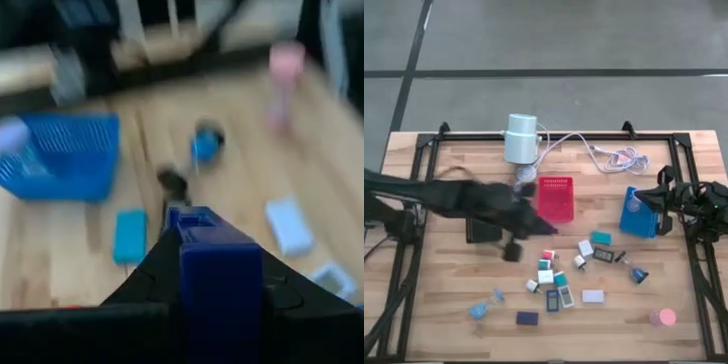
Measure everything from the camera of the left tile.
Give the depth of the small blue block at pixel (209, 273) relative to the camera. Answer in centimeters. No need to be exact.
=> 6 cm.
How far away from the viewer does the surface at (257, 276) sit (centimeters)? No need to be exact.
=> 6 cm.
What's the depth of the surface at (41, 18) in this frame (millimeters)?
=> 302 mm.
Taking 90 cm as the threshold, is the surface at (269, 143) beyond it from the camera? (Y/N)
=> N.
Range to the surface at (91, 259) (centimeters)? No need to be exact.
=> 38 cm.
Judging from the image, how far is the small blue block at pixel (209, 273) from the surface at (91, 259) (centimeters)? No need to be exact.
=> 34 cm.
